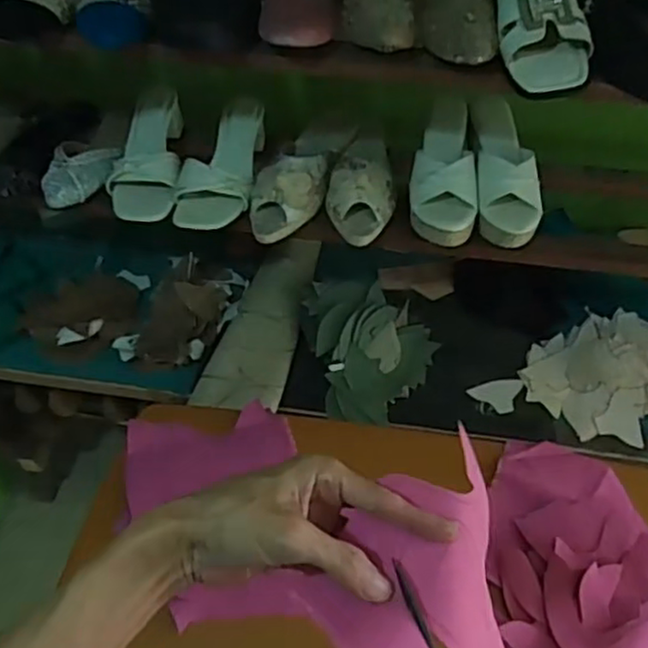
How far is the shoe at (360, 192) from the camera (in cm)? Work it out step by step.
Edges: (353, 141), (370, 244)
Physical size across the view ≈ 13.9 cm
Apparent size = √((370 - 353)² + (244 - 141)²) = 104 px
Focal length ≈ 690 px
Distance = focal length · physical size / apparent size = 690 · 13.9 / 104 = 92.2 cm
